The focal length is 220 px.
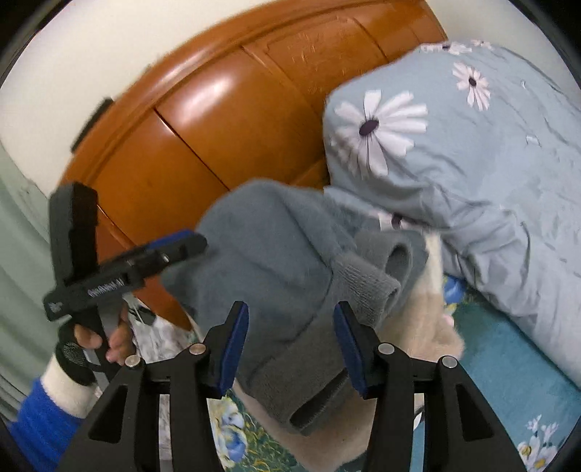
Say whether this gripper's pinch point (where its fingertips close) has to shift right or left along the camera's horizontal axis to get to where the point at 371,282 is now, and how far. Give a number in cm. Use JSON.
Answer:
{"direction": "right", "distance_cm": 4.8}

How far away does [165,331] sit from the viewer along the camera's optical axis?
59.9 cm

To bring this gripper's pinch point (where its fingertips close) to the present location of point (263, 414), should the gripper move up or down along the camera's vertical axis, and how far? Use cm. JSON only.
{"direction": "down", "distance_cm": 11.6}

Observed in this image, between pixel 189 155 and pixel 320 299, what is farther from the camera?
pixel 189 155

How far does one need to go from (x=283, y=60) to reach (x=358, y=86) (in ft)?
0.705

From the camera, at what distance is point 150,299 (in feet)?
1.872

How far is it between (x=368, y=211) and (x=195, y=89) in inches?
19.38

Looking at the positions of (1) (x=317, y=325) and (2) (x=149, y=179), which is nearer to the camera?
(1) (x=317, y=325)

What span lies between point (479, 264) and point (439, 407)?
341mm

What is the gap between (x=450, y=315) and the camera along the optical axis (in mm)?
294

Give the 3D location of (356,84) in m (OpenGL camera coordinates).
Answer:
(0.149, 0.368, -0.376)

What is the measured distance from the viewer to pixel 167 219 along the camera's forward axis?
1.612 ft

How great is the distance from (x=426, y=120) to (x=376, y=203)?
216 millimetres

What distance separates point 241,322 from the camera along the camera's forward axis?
9.8cm

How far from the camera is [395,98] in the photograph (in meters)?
0.337

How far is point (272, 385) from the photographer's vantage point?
0.398 ft

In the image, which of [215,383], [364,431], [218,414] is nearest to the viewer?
[215,383]

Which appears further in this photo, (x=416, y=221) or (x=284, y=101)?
(x=284, y=101)

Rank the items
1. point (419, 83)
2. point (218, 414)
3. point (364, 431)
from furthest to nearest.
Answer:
1. point (218, 414)
2. point (419, 83)
3. point (364, 431)

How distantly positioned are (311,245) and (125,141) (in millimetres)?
518

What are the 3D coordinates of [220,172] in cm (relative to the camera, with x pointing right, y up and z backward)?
(-16.3, 18.6, -49.4)

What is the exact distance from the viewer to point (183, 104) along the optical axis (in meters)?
0.392

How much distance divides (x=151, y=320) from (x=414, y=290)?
773mm

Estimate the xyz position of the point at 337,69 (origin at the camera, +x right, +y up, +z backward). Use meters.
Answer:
(0.136, 0.503, -0.461)

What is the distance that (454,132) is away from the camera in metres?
0.308

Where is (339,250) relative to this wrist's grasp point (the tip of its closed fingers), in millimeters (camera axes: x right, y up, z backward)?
(34, 36, -23)

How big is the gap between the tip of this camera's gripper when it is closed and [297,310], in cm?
2.1
